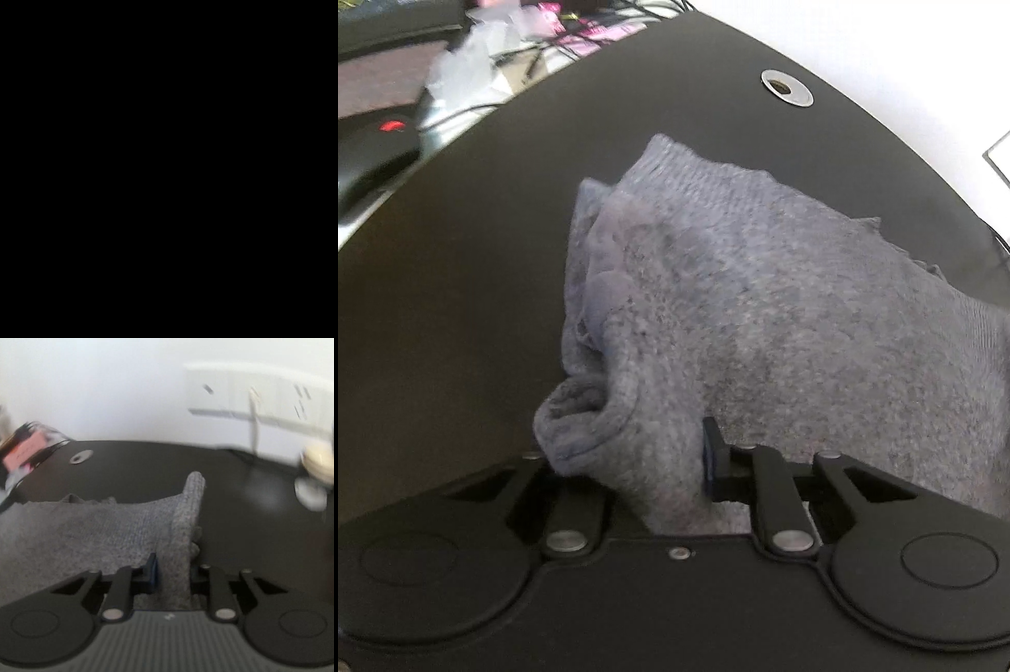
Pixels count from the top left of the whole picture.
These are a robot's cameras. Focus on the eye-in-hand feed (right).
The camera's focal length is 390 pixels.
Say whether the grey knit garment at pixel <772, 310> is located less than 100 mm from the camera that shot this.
No.
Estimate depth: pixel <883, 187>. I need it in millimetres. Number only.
300
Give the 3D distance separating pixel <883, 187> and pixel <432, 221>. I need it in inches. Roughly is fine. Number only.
14
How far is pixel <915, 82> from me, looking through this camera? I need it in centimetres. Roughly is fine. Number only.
30
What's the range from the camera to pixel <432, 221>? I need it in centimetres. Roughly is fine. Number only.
18
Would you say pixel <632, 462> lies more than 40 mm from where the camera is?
Yes.
